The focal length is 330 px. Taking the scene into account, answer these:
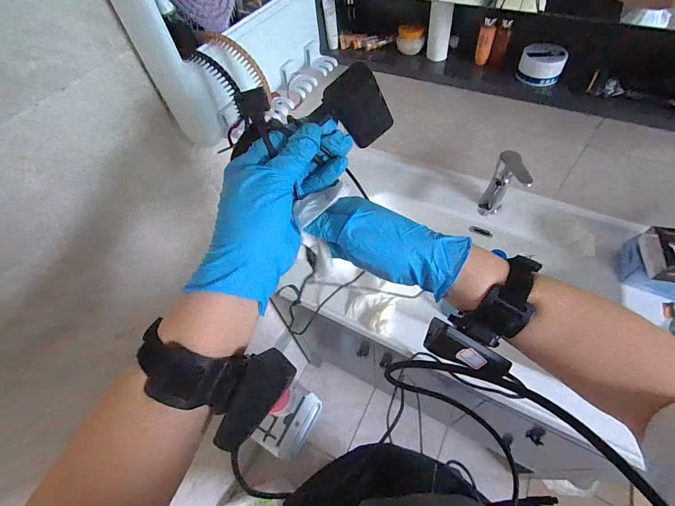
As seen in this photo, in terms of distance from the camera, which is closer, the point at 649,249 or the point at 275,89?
the point at 275,89

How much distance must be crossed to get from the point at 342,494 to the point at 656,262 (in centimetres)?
67.7

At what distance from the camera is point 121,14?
37.4 cm

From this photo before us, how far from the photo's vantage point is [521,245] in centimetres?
80.6

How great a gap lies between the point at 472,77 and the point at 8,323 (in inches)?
32.09

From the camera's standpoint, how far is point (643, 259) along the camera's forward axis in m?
0.621

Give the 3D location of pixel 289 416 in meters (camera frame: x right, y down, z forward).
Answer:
(-0.162, 0.562, 1.158)

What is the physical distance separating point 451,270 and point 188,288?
0.190m

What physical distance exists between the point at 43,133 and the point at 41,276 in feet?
0.580

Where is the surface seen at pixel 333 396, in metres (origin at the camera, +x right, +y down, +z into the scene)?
(-0.011, 0.588, 1.371)

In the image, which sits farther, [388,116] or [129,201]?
[129,201]

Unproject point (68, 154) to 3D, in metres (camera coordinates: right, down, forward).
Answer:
(-0.314, -0.117, 0.400)

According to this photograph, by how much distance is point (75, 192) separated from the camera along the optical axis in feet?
1.394

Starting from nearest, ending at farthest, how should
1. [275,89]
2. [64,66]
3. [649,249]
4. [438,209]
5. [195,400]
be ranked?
[195,400] → [64,66] → [275,89] → [649,249] → [438,209]

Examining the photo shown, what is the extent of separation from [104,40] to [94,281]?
31.4cm

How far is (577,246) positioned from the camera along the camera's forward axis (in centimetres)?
72.4

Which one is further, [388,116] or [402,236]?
[388,116]

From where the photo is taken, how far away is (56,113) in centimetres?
37.3

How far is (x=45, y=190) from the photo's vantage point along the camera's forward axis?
0.396m

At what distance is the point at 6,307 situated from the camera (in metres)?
0.413

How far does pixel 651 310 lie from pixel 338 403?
108.5 centimetres

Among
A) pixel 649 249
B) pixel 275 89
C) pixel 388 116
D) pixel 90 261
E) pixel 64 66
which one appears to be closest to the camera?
pixel 388 116

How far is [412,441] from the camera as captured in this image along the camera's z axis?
1.231m
